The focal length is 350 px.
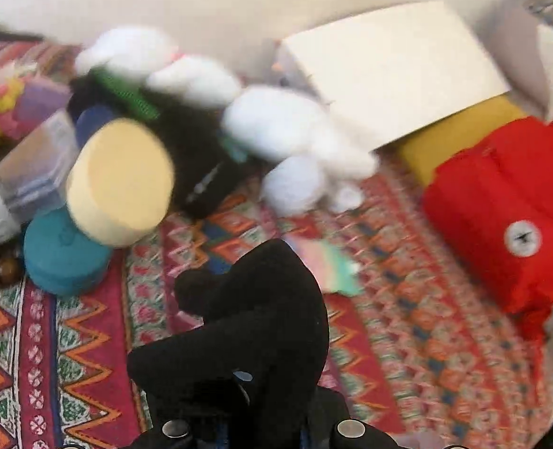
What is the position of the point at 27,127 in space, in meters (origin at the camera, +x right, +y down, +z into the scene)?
(-0.234, -0.100, 0.266)

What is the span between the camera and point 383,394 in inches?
10.84

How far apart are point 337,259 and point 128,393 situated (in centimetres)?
25.2

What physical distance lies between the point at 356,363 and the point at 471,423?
6.34 inches

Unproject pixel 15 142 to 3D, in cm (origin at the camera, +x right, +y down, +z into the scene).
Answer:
(-24.6, -8.7, 26.3)

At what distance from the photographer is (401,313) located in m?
0.368

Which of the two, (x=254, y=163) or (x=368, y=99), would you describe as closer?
(x=254, y=163)

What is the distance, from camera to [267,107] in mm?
414

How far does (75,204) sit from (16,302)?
0.280 feet

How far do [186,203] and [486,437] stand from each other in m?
0.394

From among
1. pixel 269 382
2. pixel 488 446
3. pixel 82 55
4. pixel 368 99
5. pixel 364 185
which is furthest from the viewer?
pixel 368 99

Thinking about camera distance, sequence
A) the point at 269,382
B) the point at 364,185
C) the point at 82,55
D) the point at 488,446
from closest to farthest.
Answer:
the point at 269,382 < the point at 488,446 < the point at 82,55 < the point at 364,185

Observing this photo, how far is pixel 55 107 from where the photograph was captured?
286 millimetres

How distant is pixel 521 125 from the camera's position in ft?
1.751

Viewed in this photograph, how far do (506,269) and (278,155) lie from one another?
36.5cm

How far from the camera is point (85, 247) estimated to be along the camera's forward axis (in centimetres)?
22.1

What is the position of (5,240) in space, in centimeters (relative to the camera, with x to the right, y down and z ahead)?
(-18.4, 0.5, 18.9)

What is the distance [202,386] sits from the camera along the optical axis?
0.072m

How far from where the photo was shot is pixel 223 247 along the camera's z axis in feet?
1.057

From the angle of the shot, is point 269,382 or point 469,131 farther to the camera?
point 469,131

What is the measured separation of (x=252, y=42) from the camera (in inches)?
27.91

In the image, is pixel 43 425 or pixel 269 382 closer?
pixel 269 382

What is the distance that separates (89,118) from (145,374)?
0.249 meters
